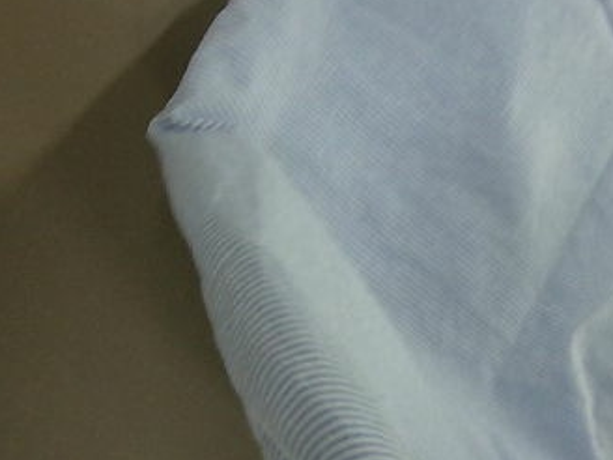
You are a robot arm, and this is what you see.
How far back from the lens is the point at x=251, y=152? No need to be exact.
13 in
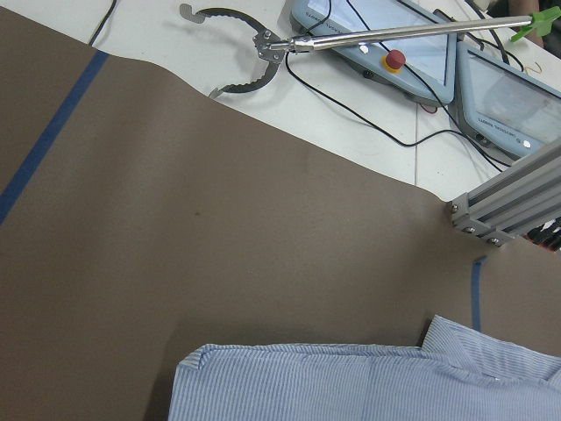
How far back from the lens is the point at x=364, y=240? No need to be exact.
15 in
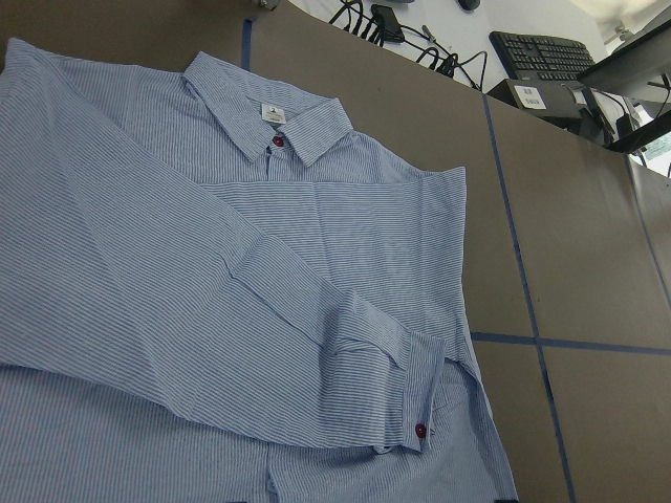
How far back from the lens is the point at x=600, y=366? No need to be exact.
27 in
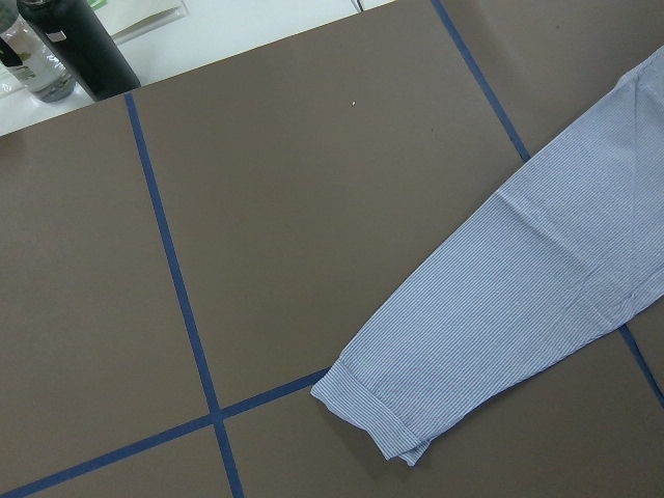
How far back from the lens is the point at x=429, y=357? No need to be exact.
19 in
